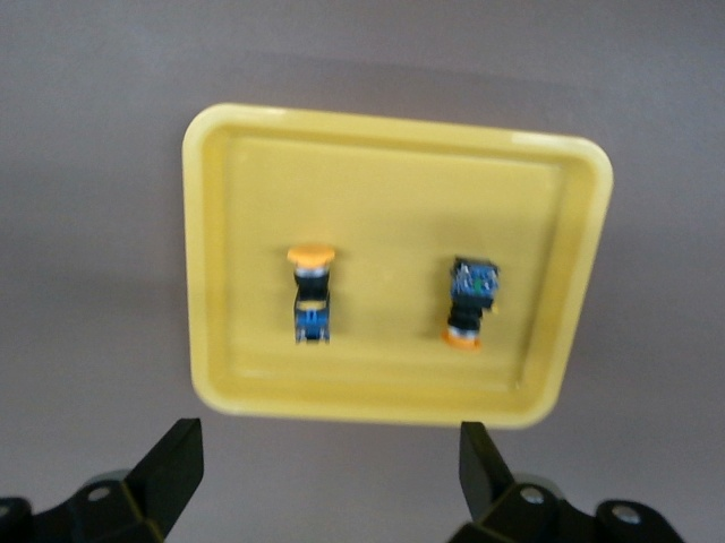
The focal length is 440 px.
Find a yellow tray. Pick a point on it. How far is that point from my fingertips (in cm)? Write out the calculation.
Where the fingertips would meet: at (336, 432), depth ≈ 16.4 cm
Yellow tray: at (403, 195), depth ≈ 36.7 cm
Forward = object depth - fingertip depth = 36.7 - 16.4 = 20.3 cm
Right of the fingertips ≈ 4.3 cm
Down from the fingertips ≈ -12.5 cm
Distance = √(forward² + right² + down²) = √(20.3² + 4.3² + (-12.5)²) = 24.2 cm
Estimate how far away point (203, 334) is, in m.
0.37
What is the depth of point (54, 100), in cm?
33.3
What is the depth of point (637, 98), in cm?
34.9
